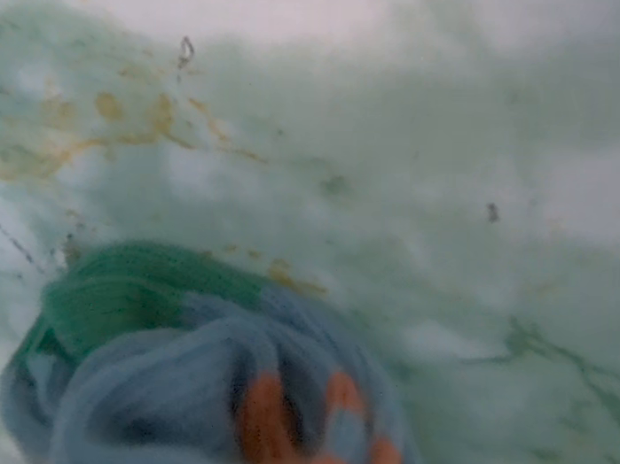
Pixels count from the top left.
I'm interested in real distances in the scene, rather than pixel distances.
distance the spot at pixel (x=259, y=62) to the spot at pixel (x=520, y=21) ... 4 cm
distance the spot at pixel (x=93, y=28) to the spot at pixel (x=239, y=56) ... 3 cm
distance the spot at pixel (x=372, y=237) to the spot at pixel (x=353, y=116) ... 2 cm
the spot at pixel (x=353, y=116) z distance from camera ... 9 cm
camera depth of the spot at pixel (x=239, y=56) ... 9 cm
the spot at pixel (x=369, y=114) depth ... 9 cm
depth of the spot at pixel (x=520, y=21) ... 8 cm
